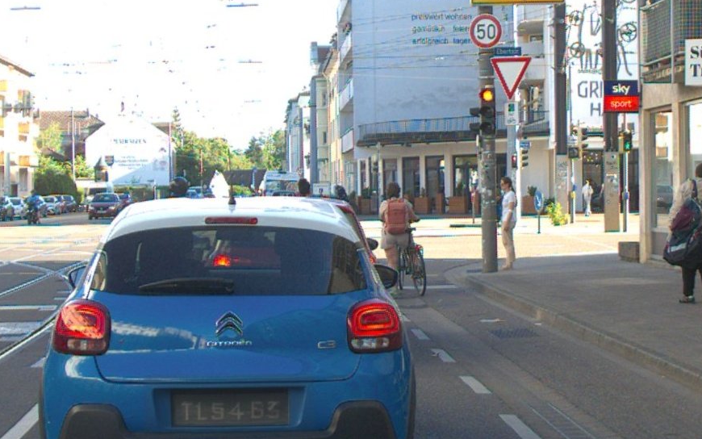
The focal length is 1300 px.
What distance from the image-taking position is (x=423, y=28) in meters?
74.0

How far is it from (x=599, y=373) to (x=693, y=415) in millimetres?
2163

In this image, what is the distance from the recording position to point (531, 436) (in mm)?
8397

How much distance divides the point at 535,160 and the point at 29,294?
50.2m

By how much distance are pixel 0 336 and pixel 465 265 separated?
1386 centimetres

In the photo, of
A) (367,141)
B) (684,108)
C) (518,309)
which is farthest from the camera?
(367,141)

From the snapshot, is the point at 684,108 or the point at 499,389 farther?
the point at 684,108

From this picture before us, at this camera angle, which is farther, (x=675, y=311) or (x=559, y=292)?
(x=559, y=292)

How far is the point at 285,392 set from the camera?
5.52 meters

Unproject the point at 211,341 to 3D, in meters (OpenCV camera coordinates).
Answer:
(-0.59, 0.50, 5.57)

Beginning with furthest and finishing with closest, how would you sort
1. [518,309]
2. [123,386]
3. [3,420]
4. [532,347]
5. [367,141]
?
[367,141] > [518,309] > [532,347] > [3,420] > [123,386]

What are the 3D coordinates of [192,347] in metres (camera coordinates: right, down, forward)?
(-0.67, 0.52, 5.57)

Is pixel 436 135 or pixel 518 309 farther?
pixel 436 135

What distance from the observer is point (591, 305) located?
15766 mm

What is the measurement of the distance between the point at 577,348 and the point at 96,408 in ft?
25.8

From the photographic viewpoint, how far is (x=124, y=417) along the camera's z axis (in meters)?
5.50

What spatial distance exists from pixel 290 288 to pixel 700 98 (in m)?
15.7

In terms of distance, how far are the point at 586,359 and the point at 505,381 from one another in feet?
3.96

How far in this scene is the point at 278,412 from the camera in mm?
5556

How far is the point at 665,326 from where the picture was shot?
13216mm

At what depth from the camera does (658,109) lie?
2244 centimetres

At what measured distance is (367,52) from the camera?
74.0 m

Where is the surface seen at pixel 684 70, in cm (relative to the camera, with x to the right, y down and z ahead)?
(493, -209, 1909)
